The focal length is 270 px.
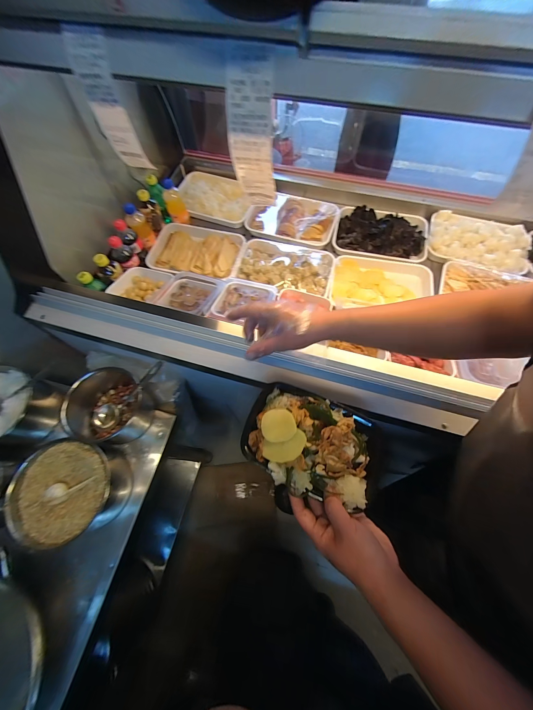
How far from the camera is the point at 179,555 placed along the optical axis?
1161mm

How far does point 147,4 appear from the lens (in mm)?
286

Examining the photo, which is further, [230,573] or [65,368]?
[230,573]

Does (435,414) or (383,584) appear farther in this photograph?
(435,414)

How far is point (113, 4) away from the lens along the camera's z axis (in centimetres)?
29.0

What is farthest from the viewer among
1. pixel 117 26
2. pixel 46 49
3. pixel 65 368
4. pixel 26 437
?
pixel 65 368

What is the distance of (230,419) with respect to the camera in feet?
4.135

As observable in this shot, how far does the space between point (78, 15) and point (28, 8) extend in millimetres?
69

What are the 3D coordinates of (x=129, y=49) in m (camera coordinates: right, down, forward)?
(-0.161, -0.360, 0.316)

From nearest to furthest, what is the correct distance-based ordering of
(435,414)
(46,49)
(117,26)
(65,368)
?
(117,26), (46,49), (435,414), (65,368)

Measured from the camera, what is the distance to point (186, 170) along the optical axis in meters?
1.082

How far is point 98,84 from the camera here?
0.351 m

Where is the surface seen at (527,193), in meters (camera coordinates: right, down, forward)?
(0.290, -0.180, 0.299)

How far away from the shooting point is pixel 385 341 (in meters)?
0.423

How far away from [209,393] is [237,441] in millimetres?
372

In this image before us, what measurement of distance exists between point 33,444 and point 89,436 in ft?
0.525

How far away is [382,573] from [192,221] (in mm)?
1105

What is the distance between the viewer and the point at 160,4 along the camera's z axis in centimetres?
28.3

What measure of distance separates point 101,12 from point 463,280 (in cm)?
96.8

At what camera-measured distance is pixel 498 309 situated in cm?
35.3

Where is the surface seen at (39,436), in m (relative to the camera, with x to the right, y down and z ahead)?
(-0.547, 0.198, 0.646)

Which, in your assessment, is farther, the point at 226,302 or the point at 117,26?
the point at 226,302

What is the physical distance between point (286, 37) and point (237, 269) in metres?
0.594
